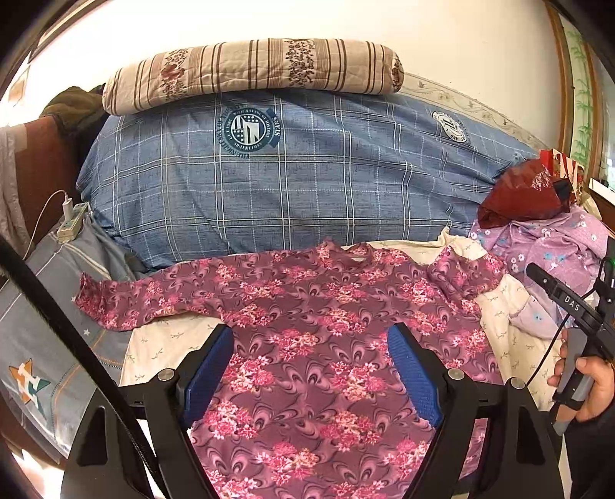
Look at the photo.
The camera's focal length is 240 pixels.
Query: Report the depth value at the point at x=114, y=229. In millimetres, please. Number only.
Result: 507
Query: dist the point at x=162, y=167 to the point at x=127, y=157 in millimetres? Number only.
Result: 123
Query: Quick one: depth of the point at x=162, y=167 in millimetres? Number only.
Result: 481
Query: Estimate the distance that separates the point at x=114, y=229 and the point at x=318, y=204. In millimetres, please. Number only.
Result: 590
Query: Find the depth of the point at x=358, y=239. In millimetres, please. Number only.
Result: 652
